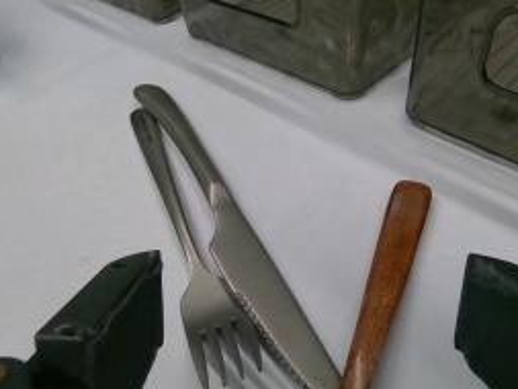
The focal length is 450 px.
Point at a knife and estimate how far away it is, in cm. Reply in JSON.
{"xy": [291, 342], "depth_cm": 15.0}
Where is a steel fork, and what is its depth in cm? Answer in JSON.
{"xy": [216, 320], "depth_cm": 16.2}
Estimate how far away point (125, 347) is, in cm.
7.7
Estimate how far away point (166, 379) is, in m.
0.154
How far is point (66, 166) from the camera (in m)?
0.238
